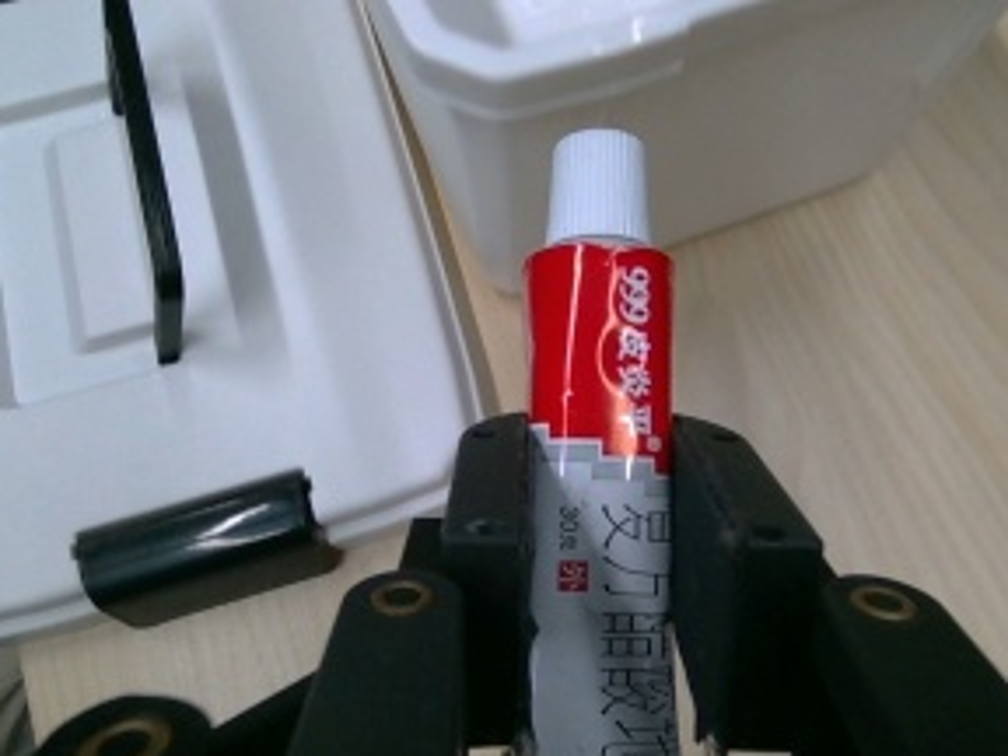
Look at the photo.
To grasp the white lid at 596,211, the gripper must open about 13 mm.
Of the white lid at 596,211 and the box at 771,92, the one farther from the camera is the box.
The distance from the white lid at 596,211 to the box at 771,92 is 117 mm.
